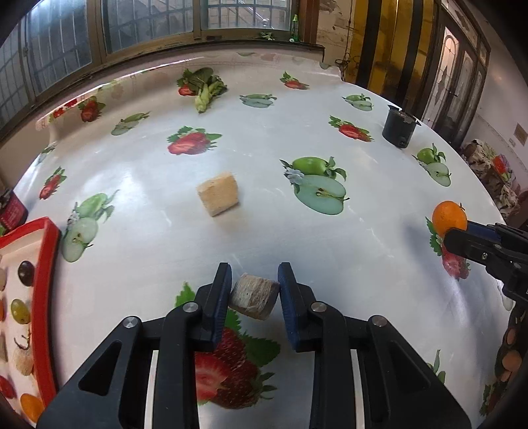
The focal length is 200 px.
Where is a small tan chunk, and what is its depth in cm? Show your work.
Position in the image: (254, 296)
Edge pixels: (232, 289), (275, 303)
Apparent size = sqrt((275 - 232)^2 + (303 - 289)^2) = 45 px
Real size: about 2.5 cm
Depth = focal length * real size / apparent size = 200 * 2.5 / 45 = 11.1 cm
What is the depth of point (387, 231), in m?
0.171
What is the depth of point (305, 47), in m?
0.916
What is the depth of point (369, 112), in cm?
37.2
